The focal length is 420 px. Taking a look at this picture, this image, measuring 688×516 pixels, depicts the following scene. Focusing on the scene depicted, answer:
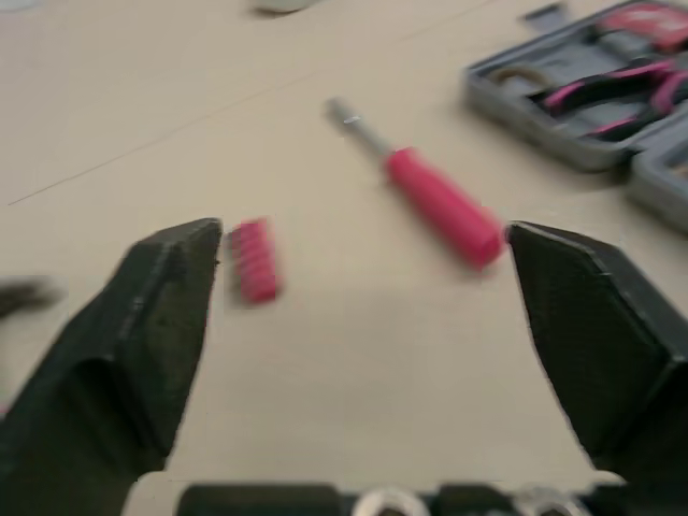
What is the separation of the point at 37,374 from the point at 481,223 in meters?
0.188

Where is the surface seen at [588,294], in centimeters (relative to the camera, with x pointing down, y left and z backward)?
(0.6, -4.0, -6.8)

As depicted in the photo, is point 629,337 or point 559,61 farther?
point 559,61

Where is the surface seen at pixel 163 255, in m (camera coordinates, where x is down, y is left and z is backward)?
(0.000, 0.030, -0.068)

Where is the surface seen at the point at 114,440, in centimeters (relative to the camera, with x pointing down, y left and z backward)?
(2.7, 3.4, -6.0)

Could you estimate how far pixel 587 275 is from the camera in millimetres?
69

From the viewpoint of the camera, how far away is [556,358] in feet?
0.256

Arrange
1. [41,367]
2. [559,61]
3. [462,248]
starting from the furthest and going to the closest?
[559,61] → [462,248] → [41,367]

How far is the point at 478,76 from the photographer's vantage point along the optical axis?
0.282m

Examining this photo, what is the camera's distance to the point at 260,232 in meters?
0.240

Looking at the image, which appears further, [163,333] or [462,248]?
[462,248]

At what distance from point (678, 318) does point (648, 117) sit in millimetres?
226

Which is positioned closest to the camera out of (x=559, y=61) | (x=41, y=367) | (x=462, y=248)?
(x=41, y=367)

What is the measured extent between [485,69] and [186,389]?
0.944 ft

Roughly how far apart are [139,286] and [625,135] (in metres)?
0.259

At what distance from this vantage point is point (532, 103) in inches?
10.10

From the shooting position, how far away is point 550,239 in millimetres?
81

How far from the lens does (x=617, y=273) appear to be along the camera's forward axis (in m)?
0.066

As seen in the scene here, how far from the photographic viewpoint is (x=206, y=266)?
89 mm

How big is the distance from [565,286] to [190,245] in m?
0.069

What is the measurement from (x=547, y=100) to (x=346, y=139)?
12.9 centimetres

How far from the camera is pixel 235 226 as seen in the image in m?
0.252
